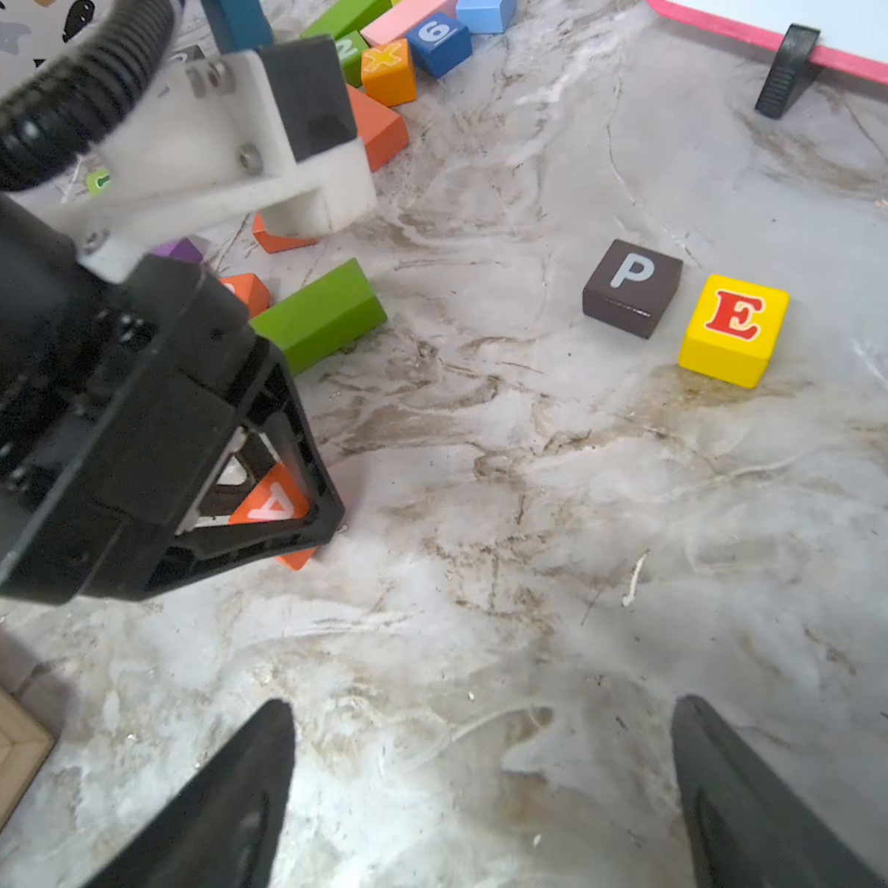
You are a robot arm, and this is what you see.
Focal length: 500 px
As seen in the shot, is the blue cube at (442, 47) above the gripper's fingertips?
Yes.
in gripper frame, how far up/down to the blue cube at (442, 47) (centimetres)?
The gripper's vertical error to the blue cube at (442, 47), expressed in its own frame, is 15 cm up.
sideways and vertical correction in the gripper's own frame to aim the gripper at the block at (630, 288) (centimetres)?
Aligning the claw with the block at (630, 288) in the gripper frame takes 6 cm to the right and 5 cm up.
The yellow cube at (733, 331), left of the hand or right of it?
Should be right.
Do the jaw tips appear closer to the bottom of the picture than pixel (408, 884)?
No.
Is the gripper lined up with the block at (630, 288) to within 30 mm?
No
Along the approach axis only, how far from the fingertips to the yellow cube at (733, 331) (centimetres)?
11 cm more.
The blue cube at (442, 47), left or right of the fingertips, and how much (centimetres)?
Estimate: 3 cm to the left.
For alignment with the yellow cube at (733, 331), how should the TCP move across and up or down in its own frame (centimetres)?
Move 9 cm to the right and 4 cm up.
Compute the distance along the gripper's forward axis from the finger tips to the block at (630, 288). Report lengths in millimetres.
Approx. 140 mm.
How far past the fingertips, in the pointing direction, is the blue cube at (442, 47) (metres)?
0.30 m from the fingertips.
